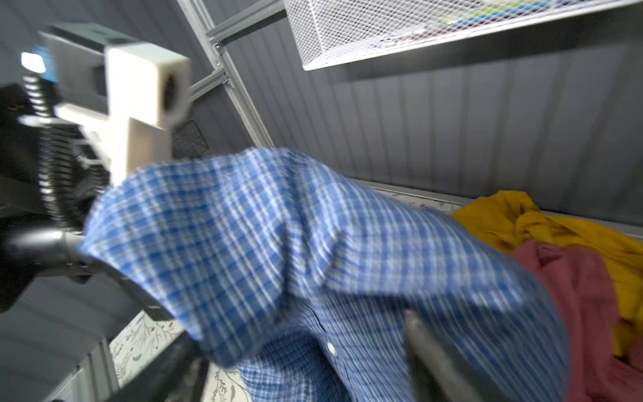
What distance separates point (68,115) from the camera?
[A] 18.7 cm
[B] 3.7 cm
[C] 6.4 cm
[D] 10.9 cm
[D] 10.9 cm
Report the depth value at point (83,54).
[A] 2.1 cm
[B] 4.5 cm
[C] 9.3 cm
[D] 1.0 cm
[C] 9.3 cm
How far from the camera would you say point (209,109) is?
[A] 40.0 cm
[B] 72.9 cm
[B] 72.9 cm
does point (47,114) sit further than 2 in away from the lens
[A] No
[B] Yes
[B] Yes
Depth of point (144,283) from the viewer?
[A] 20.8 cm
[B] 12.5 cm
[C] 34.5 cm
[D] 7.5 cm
[D] 7.5 cm
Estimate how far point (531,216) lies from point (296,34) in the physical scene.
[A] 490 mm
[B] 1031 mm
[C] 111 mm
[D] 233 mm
[A] 490 mm
